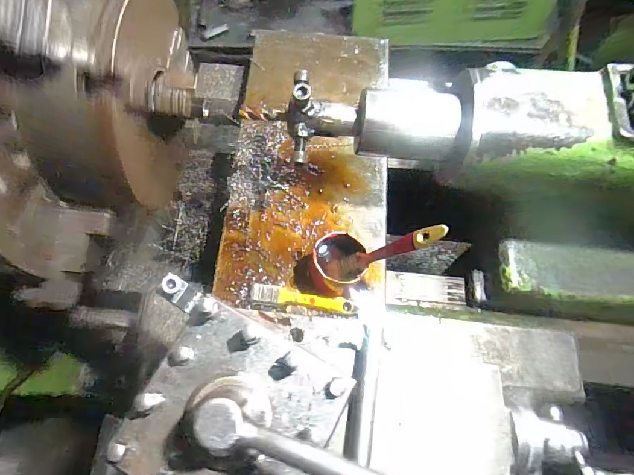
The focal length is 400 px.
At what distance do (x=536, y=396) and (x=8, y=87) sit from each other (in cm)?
64.1

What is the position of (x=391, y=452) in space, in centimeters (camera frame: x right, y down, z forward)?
(7.6, 22.3, 42.5)

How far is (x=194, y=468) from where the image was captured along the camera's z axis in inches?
11.11

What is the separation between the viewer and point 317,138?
57.9cm

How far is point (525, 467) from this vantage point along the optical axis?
1.262 ft

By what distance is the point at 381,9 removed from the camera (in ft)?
4.42

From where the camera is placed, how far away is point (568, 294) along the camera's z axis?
53.4cm

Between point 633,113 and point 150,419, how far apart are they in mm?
473

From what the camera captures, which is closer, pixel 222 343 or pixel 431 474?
pixel 222 343

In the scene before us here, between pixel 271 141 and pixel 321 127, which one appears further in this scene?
pixel 271 141

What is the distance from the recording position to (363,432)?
0.37 metres

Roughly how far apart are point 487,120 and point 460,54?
4.273 feet

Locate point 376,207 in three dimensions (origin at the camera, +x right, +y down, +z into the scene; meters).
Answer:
(0.077, -0.039, 0.541)

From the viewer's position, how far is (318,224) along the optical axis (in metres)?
0.53

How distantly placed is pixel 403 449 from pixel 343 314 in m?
0.15

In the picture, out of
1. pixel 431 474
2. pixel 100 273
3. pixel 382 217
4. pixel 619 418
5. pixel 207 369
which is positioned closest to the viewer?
pixel 207 369

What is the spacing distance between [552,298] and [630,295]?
98mm

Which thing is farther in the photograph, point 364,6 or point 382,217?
point 364,6

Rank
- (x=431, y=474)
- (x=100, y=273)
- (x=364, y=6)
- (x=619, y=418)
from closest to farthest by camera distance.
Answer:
1. (x=431, y=474)
2. (x=100, y=273)
3. (x=619, y=418)
4. (x=364, y=6)

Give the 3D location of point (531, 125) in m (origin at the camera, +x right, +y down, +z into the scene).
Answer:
(0.194, -0.102, 0.385)

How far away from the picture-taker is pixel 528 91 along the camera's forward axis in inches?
15.52

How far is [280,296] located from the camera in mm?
478

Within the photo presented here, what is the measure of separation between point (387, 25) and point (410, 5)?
0.290 ft
